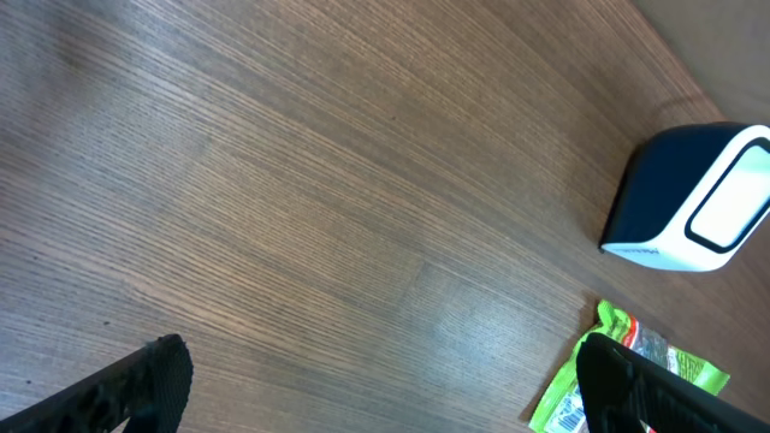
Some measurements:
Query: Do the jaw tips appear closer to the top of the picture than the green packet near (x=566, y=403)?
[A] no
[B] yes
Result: B
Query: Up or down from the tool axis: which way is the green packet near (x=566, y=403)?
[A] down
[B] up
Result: A
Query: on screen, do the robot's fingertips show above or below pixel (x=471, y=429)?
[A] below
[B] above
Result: B
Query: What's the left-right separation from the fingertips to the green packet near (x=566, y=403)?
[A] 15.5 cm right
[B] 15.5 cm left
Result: A
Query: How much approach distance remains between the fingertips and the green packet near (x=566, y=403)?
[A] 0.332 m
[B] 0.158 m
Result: B
